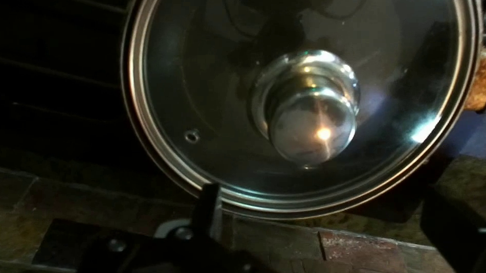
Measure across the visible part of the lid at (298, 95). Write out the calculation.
Physical size ≈ 19.0 cm
Opposite edges: (127, 95), (464, 95)
Size in pixels = 464 − 127 = 337 px
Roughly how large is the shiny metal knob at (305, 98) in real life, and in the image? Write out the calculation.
Physical size ≈ 5.9 cm
Opposite edges: (305, 51), (305, 165)
Size in pixels = 165 − 51 = 114 px
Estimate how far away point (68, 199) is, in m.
0.348
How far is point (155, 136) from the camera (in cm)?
22.5
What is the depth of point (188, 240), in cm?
11.2
